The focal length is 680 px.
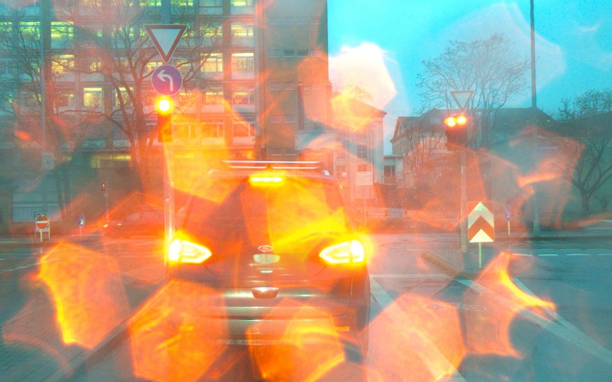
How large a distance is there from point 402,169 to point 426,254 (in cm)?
166

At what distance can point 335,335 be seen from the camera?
5476 mm

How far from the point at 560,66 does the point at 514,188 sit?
7.59 feet

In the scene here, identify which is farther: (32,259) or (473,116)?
(32,259)

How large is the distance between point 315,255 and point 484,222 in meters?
8.41

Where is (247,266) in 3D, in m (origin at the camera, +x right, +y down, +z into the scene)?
(-0.47, 0.58, 5.52)

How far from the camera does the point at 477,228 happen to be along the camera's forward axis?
43.3ft

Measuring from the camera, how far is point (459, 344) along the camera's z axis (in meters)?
13.0

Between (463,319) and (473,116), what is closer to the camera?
(463,319)

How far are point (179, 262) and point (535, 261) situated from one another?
29.9 ft

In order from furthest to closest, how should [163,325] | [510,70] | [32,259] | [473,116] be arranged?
[32,259] → [473,116] → [510,70] → [163,325]

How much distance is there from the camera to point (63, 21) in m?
12.9

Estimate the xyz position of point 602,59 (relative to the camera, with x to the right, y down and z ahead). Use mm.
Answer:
(5430, -2298, 12501)

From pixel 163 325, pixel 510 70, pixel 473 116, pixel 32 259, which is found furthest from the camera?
pixel 32 259

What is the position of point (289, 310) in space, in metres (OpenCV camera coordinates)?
(-0.13, 0.91, 5.47)

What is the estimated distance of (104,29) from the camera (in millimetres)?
13054

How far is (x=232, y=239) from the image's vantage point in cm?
548

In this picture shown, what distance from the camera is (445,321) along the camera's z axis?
1314 cm

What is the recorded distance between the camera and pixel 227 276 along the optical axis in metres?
5.43

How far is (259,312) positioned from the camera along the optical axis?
5430 mm

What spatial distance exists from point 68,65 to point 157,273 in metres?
8.62

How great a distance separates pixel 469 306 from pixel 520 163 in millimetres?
2804
